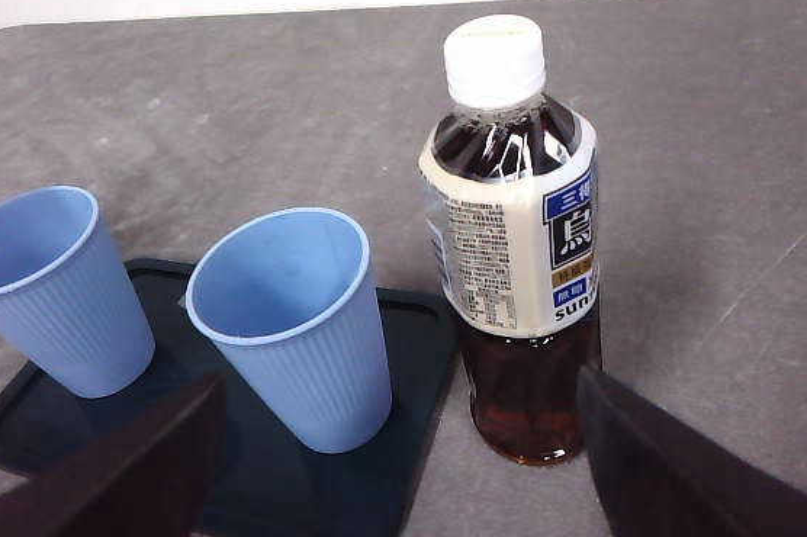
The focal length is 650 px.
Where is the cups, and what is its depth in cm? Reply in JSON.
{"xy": [48, 286], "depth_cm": 31.7}
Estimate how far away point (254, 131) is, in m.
0.586
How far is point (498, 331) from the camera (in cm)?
24.9
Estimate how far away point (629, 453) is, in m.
0.098
